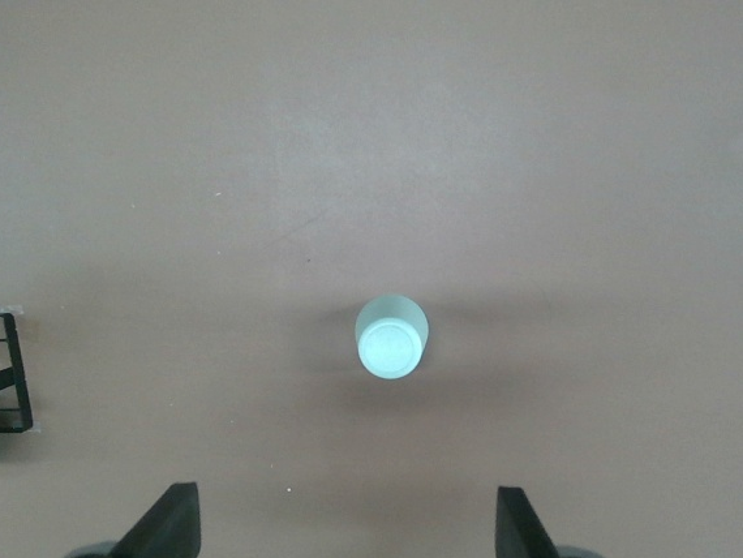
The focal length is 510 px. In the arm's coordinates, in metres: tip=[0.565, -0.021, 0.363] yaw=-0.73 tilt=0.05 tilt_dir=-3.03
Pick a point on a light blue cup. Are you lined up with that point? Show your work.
Light blue cup: at (393, 326)
Spot straight below the gripper: (380, 337)
Gap right in the picture ≈ 0.010 m
Gap up in the picture ≈ 0.009 m
Picture right, in the arm's axes = (cos(yaw), sin(yaw)) = (cos(-0.73), sin(-0.73)) = (0.745, -0.667)
Picture up, in the arm's axes = (-sin(yaw), cos(yaw)) = (0.667, 0.745)
Move = gap right · picture right + gap up · picture up = 0.010 · (0.745, -0.667) + 0.009 · (0.667, 0.745) = (0.013, 0.000) m
New position = tip + move = (0.565, -0.021) + (0.013, 0.000) = (0.578, -0.021) m
Length of the move = √(0.013² + 0.000²) = 0.013 m
Lined up (within 0.02 m)? 0.013 < 0.02, so yes
